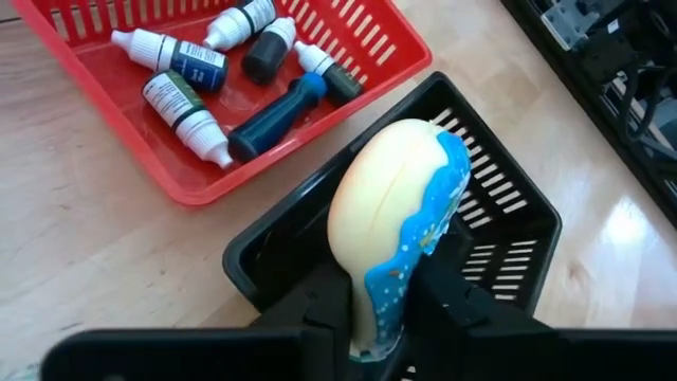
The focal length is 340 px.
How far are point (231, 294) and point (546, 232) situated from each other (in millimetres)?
157

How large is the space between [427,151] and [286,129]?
101mm

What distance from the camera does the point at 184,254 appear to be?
5.62 inches

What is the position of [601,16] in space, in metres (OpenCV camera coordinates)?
(0.310, -0.211, 0.404)

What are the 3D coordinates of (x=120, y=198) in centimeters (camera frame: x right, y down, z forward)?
(-9.0, 0.2, 13.8)

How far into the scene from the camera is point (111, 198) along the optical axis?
13.7 cm

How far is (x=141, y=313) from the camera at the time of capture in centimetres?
12.9

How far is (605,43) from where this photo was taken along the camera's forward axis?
37.3 centimetres

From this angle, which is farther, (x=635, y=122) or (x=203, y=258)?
(x=635, y=122)

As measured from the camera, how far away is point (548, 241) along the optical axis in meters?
0.17

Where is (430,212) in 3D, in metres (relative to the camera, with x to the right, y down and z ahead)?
(0.021, 0.004, 0.082)

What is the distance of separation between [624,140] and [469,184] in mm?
316

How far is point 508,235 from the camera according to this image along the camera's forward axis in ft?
0.63

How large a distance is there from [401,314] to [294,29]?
6.83 inches

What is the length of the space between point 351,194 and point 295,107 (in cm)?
10.3

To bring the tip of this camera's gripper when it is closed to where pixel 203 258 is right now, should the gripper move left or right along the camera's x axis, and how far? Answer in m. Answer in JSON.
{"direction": "left", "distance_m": 0.069}

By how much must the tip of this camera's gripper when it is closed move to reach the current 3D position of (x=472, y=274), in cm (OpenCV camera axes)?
(6.2, 2.5, 7.8)

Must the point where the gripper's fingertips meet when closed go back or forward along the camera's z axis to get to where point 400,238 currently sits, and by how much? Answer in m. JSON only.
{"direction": "back", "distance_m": 0.031}

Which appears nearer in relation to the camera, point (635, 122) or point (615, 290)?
point (615, 290)

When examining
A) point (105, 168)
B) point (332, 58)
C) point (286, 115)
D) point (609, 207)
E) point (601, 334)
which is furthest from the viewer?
point (609, 207)

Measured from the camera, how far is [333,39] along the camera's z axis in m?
0.21

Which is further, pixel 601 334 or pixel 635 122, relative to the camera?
pixel 635 122

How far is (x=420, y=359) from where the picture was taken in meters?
0.08

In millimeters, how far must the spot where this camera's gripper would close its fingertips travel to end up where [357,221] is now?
32

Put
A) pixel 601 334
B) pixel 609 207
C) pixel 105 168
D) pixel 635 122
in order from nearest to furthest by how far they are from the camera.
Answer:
1. pixel 601 334
2. pixel 105 168
3. pixel 609 207
4. pixel 635 122

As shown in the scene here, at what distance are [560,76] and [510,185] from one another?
0.963 feet

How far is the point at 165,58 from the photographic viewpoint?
152 mm
